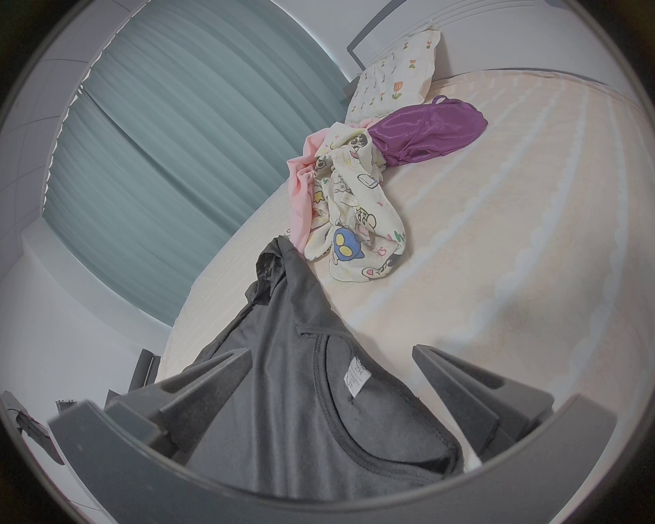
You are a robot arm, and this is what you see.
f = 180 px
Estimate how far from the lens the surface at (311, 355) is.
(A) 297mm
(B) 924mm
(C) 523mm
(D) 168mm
(D)

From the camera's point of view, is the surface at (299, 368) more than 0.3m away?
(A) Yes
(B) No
(B)

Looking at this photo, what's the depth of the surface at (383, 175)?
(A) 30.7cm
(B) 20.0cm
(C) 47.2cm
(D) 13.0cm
(A)

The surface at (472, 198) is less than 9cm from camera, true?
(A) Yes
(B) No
(B)

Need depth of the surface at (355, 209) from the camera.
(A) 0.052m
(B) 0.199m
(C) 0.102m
(B)

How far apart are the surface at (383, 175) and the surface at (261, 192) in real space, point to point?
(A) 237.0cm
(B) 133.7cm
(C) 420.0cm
(B)

